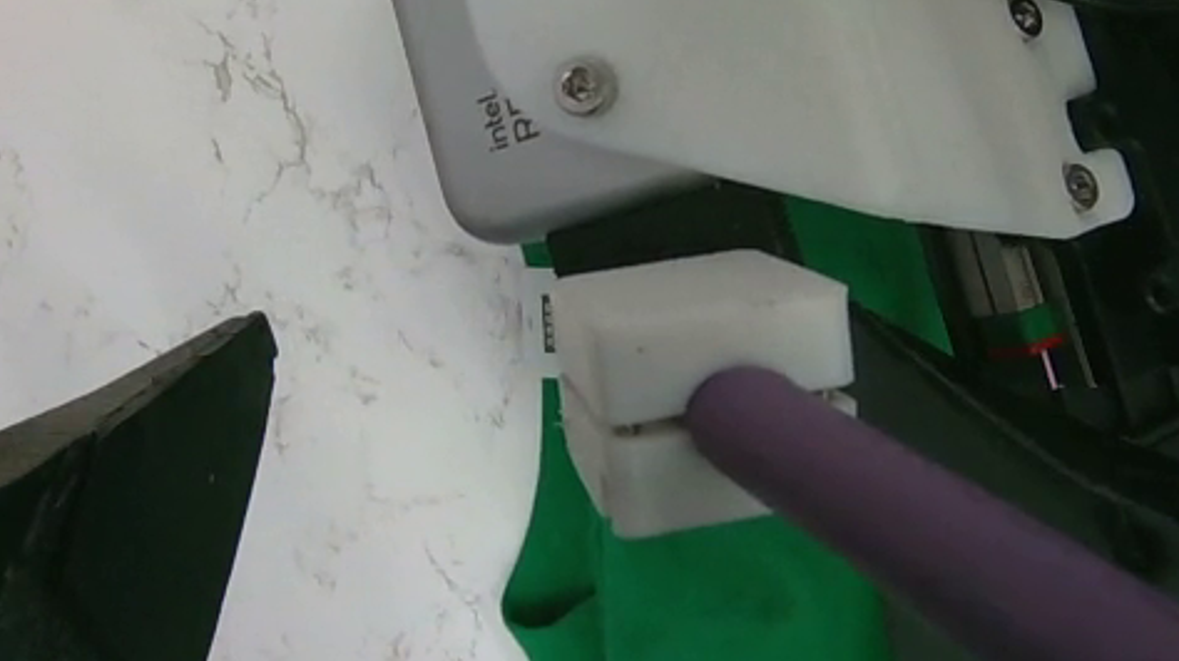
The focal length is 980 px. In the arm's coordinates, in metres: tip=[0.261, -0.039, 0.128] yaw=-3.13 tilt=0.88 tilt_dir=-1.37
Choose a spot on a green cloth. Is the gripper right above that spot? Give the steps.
Green cloth: at (707, 654)
Spot straight below the gripper: (651, 272)
Gap right in the image ≈ 0.016 m
Gap up in the image ≈ -0.097 m
Image right, in the arm's axes = (cos(yaw), sin(yaw)) = (cos(-3.13), sin(-3.13)) = (-1.000, -0.012)
Image up, in the arm's axes = (-sin(yaw), cos(yaw)) = (0.012, -1.000)
Move = gap right · image right + gap up · image up = 0.016 · (-1.000, -0.012) + (-0.097) · (0.012, -1.000) = (-0.017, 0.097) m
Target = tip + move = (0.261, -0.039) + (-0.017, 0.097) = (0.244, 0.058) m
Length of the move = √((-0.017)² + 0.097²) = 0.098 m
Lined up (within 0.02 m)? 0.098 ≥ 0.02, so no
